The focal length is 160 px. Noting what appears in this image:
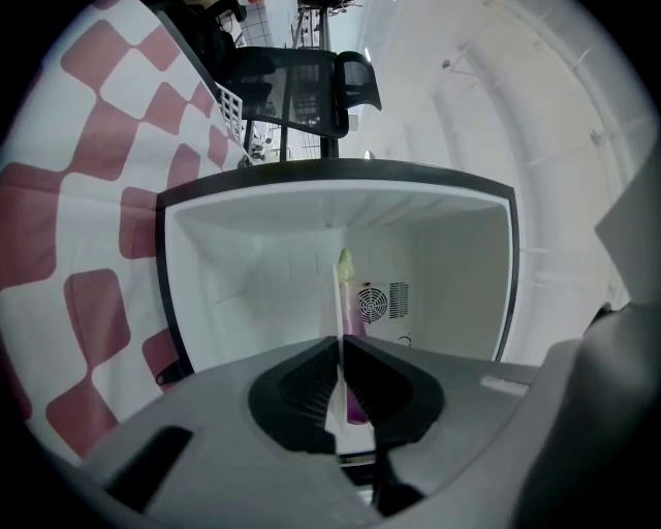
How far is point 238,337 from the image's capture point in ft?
0.80

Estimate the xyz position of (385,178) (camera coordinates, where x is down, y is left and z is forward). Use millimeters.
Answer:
(-75, -46, 123)

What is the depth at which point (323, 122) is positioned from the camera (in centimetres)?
41.2

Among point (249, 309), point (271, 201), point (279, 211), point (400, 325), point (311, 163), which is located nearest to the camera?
point (311, 163)

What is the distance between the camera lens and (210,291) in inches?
7.47

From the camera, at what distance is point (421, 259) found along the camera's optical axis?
1.077 feet

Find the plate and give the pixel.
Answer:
(335, 414)

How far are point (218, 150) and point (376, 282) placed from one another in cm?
46.2

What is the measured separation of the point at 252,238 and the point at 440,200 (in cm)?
34.5

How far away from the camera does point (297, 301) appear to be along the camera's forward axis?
1.145 ft

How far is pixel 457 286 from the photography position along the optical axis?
23.0cm

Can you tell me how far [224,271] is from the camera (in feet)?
0.75

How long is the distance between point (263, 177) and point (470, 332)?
353mm

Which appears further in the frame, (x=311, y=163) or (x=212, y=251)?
(x=212, y=251)

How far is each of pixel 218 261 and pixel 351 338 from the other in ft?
0.75

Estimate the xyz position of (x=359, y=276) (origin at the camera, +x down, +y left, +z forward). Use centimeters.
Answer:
(3.0, -6.2, 34.8)

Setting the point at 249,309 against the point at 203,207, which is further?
the point at 249,309

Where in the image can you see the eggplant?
(352, 401)

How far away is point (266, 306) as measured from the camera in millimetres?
346
